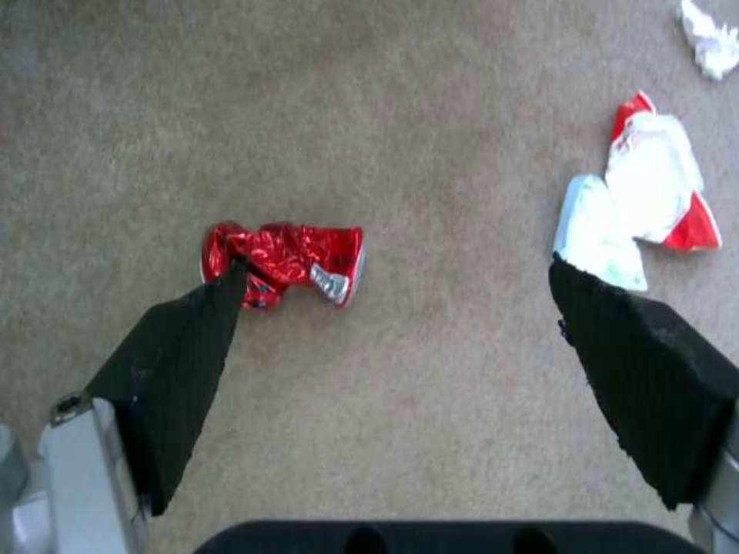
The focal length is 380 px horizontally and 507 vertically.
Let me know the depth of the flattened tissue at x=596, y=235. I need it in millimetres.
I'd estimate 365 mm.

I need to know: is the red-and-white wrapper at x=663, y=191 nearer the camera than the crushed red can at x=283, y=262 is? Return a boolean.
false

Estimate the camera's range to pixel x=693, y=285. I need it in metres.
It's about 0.401 m away.

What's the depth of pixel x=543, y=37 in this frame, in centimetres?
Depth: 44.5 cm.

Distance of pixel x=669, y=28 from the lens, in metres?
Roughly 0.498 m.

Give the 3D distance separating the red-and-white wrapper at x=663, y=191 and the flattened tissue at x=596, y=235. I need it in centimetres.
8.3 cm or so.

